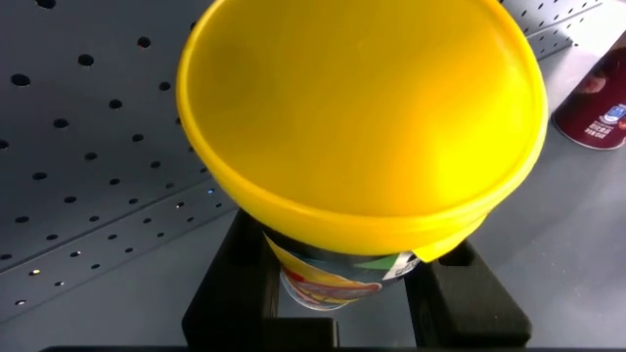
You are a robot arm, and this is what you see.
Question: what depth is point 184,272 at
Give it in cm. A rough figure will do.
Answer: 25 cm

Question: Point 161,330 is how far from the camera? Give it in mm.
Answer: 224 mm

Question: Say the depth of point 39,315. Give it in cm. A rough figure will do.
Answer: 23 cm

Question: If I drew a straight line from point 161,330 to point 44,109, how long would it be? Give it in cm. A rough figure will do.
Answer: 16 cm

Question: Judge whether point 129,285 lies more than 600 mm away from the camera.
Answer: no

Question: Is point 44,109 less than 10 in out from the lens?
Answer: yes

